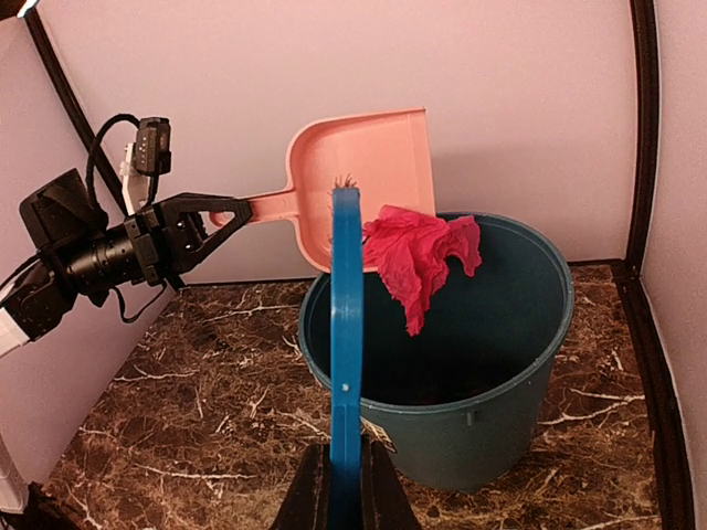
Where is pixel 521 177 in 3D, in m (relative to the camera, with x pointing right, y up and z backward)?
(0.313, 0.155, -0.602)

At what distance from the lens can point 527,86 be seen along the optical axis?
50.3cm

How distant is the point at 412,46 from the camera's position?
52.3 centimetres

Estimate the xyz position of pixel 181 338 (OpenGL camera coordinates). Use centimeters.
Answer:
(-39.3, -17.7, -85.6)

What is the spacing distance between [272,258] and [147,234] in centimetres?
62.0

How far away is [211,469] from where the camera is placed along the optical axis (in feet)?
1.766

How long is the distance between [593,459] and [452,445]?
0.869 feet

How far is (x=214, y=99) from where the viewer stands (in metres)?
0.681

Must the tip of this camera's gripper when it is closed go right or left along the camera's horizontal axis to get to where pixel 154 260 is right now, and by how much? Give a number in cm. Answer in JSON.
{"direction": "left", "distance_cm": 15.9}

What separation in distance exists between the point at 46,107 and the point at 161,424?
0.822 metres

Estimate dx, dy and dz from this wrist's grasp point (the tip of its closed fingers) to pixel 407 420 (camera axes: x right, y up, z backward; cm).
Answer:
(4.5, -5.8, -15.8)

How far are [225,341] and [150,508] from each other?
39.3 centimetres

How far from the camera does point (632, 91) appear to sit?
436mm

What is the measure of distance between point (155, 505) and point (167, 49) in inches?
33.71

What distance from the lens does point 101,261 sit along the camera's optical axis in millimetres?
309

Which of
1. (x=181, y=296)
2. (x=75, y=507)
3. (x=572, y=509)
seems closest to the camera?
(x=572, y=509)

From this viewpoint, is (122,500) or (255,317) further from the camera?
(255,317)

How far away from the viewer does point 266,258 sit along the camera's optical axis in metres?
0.911

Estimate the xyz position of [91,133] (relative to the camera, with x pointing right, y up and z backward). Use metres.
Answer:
(-0.671, 0.353, -0.813)

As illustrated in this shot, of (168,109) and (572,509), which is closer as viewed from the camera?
(572,509)

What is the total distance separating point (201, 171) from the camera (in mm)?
808

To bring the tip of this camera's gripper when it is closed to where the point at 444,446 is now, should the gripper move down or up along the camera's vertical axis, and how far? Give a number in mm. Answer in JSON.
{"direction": "down", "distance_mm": 96}

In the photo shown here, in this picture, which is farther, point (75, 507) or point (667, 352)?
point (75, 507)

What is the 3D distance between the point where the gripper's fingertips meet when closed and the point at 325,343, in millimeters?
261

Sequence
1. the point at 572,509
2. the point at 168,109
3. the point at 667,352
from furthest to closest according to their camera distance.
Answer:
the point at 168,109
the point at 667,352
the point at 572,509

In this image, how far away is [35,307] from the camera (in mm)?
291

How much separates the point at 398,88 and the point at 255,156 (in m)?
0.324
